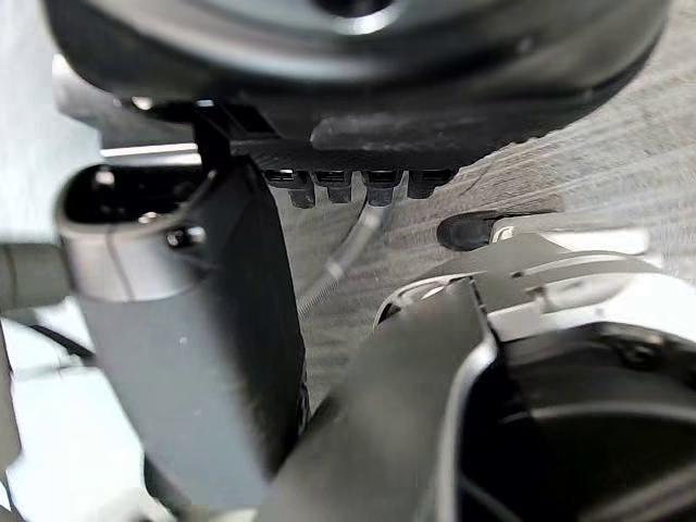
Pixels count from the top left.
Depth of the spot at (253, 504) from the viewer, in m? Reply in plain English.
Along the camera's viewing axis, the spot at (253, 504) is 0.072 m out.

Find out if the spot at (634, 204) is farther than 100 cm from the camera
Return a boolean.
false

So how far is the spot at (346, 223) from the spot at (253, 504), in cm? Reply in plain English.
The Euclidean distance from the spot at (346, 223) to the spot at (253, 504) measures 67.9 cm.

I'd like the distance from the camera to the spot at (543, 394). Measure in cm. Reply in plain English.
From where the picture was taken, the spot at (543, 394) is about 8.8 cm away.

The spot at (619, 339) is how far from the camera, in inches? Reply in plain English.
The camera sees the spot at (619, 339) at a depth of 3.8 in.

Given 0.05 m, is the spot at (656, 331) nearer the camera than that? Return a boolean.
false

